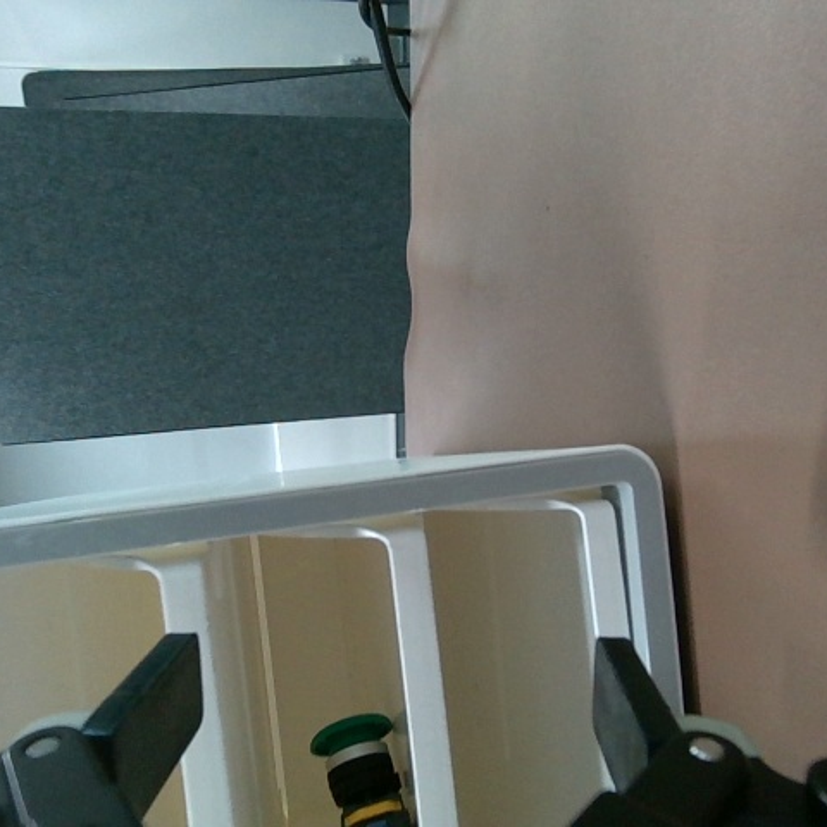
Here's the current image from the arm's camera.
Along the line the hand is pointing, how far ahead of the fingertips does the green button located at (354, 746) lie, in inches? No need to be exact.
Answer: about 5 inches
From the jaws, how far left or right is the green button located at (354, 746), in inches? No need to be exact.
Answer: left 1 inch
In the wrist camera, up or down from the end effector centerline, how far is the green button located at (354, 746), in inches? No need to be exact.
Answer: down 4 inches
